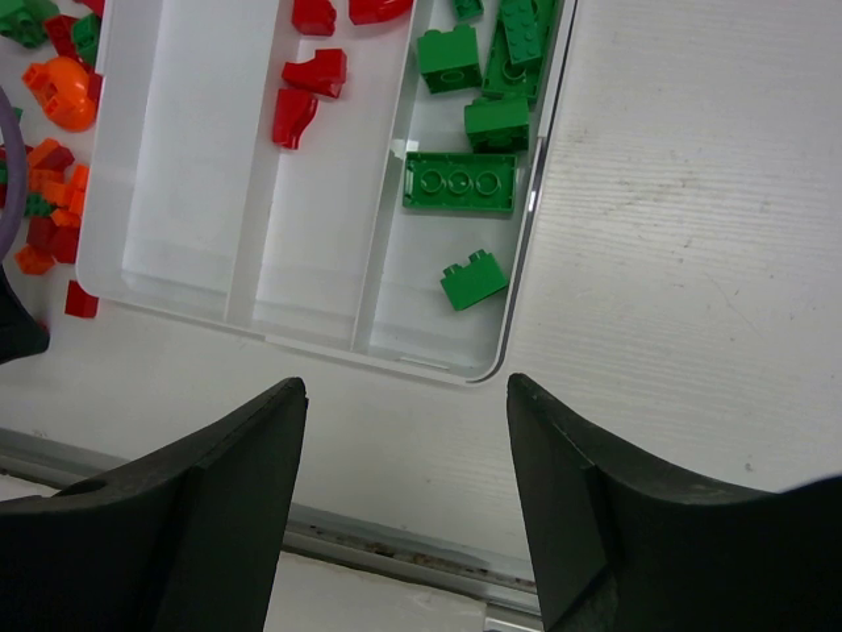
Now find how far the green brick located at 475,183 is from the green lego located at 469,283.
roughly 62 mm
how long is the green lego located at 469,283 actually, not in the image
It's 31 mm long.
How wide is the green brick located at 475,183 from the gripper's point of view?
Around 32 mm, I'd say.
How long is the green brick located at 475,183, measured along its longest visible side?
Maybe 64 mm.
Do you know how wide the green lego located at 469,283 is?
Around 19 mm across.
